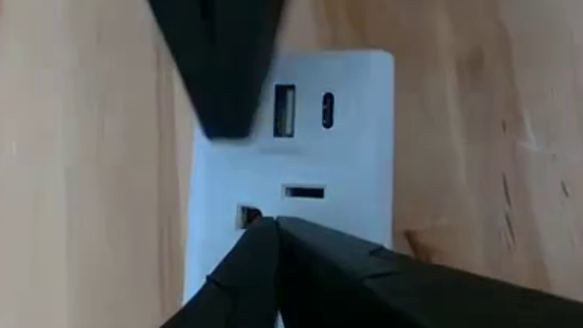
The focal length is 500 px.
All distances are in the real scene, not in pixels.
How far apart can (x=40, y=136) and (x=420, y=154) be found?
0.120 metres

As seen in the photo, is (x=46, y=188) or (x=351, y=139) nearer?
(x=351, y=139)

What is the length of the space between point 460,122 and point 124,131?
99 mm

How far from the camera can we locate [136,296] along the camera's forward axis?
144mm

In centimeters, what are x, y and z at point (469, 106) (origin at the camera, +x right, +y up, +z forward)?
(4.7, 1.6, 14.1)

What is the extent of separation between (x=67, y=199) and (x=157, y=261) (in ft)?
0.123

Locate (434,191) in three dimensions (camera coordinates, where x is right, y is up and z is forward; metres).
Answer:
(0.037, -0.007, 0.138)

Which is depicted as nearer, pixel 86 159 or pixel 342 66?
pixel 342 66

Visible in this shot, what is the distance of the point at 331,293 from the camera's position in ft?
0.240

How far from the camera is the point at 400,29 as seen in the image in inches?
5.75

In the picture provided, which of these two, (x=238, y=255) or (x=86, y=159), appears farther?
(x=86, y=159)

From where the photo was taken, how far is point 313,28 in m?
0.149

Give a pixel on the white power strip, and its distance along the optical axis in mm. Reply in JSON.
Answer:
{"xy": [293, 164], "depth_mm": 106}

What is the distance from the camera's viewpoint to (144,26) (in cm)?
15.7

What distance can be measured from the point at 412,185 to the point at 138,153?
0.268 feet

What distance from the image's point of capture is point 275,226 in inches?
3.85

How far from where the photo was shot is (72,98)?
157 millimetres

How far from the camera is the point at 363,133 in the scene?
4.16 inches
